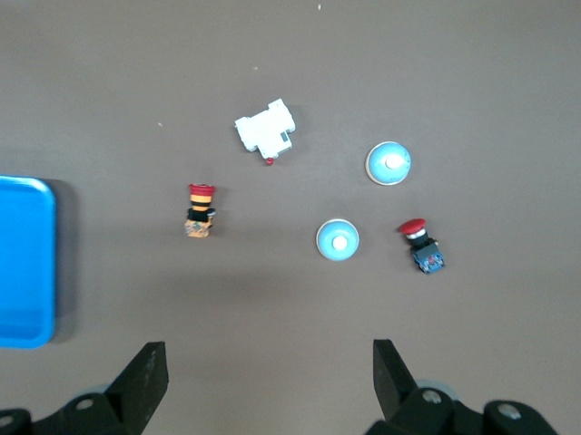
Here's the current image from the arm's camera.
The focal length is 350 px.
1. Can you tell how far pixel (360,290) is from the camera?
54.8 cm
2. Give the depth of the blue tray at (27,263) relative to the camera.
55.2 cm
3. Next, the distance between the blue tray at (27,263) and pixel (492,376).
76.1 cm
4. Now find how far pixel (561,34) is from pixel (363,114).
30.4 cm
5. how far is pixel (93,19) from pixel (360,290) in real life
57.5 cm
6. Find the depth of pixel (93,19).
51.8 cm
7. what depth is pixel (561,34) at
50.4 cm
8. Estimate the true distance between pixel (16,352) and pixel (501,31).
90.4 cm
